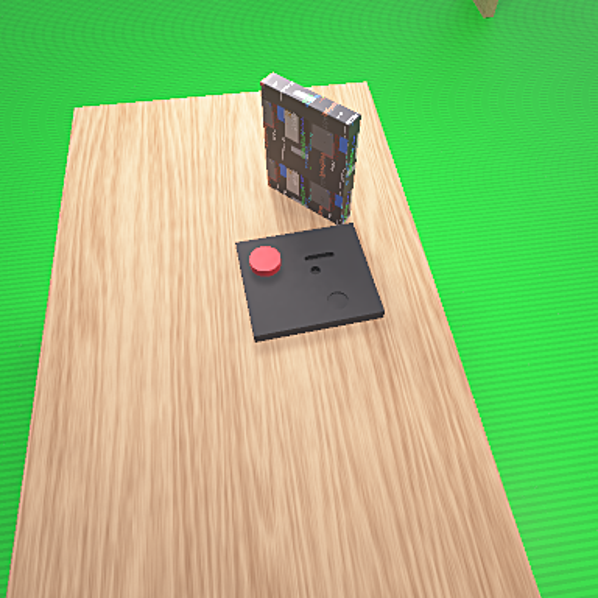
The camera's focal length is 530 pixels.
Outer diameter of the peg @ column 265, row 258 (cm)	5.4
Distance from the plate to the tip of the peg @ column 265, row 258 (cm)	1.6
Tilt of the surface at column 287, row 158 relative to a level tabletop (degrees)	90
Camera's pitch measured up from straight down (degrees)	33
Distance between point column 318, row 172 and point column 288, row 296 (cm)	22.8
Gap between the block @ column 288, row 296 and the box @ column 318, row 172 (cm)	1.0
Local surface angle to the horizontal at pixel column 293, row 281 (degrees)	0
